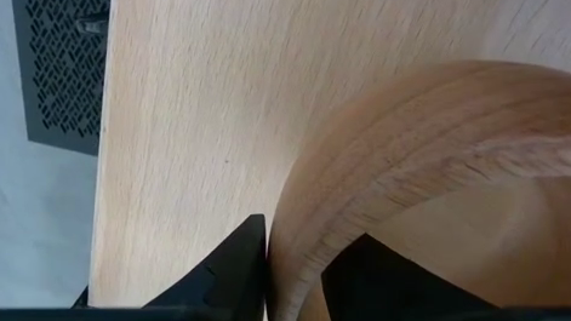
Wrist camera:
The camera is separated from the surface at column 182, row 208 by 6.0 inches.
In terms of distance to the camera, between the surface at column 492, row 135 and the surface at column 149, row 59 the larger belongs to the surface at column 149, row 59.
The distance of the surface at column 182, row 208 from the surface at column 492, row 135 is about 4.6 inches.
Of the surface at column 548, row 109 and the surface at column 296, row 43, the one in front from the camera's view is the surface at column 548, row 109.
